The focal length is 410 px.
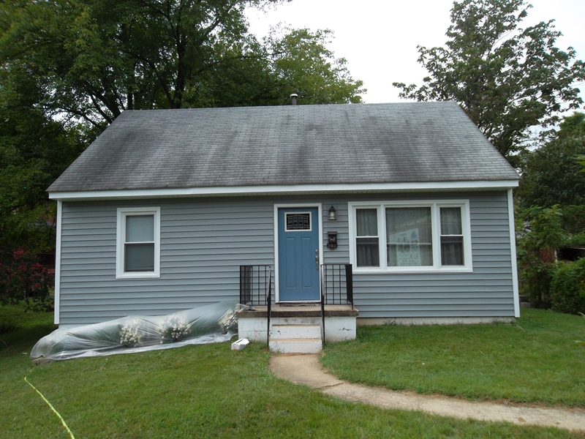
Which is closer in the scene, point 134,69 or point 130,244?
point 130,244

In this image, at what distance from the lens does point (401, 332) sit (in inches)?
281

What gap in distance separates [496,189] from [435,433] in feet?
17.8

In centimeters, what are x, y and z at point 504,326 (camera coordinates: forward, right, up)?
(745, 382, -193)

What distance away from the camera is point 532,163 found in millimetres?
21859

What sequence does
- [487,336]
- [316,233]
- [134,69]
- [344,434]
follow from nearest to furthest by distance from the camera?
[344,434] → [487,336] → [316,233] → [134,69]

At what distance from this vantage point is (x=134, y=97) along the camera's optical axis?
16.4 metres

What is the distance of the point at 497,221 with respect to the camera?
25.6ft

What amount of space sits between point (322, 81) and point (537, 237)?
1368 centimetres

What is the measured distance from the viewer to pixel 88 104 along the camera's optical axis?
14.9 m

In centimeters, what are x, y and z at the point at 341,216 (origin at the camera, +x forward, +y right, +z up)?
(793, 95, 5)

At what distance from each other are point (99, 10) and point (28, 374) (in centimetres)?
1228

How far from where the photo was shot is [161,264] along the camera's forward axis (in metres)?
8.03

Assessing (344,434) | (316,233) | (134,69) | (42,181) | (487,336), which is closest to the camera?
(344,434)

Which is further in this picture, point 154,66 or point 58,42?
point 154,66

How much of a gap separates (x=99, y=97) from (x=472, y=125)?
1244 centimetres

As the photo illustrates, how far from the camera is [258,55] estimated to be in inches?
728

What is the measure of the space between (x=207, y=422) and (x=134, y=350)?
3.50 m

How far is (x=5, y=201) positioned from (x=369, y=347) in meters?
9.39

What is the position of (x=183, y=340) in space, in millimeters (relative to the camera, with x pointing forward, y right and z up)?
(7195, -1901, -2104)

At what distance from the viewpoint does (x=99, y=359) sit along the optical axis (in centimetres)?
654

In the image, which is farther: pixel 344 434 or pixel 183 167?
pixel 183 167

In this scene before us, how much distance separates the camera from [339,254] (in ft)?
25.8
